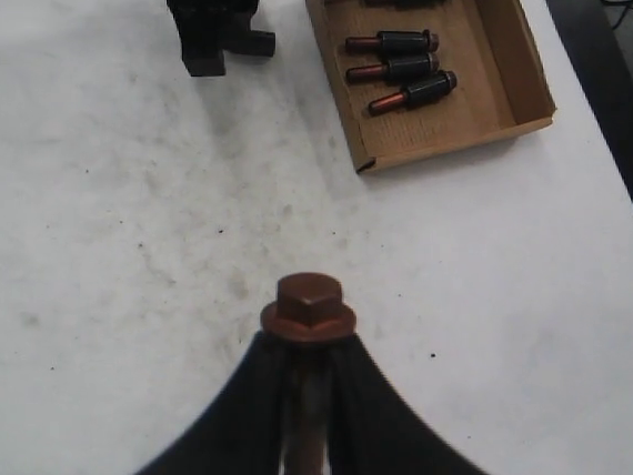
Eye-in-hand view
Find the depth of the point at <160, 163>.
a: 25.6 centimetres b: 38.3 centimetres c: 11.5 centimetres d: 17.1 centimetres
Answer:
b
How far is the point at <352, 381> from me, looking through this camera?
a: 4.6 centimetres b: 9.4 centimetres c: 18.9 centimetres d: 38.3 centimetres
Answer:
b
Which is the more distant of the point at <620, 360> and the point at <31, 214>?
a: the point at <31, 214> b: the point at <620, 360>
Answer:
b
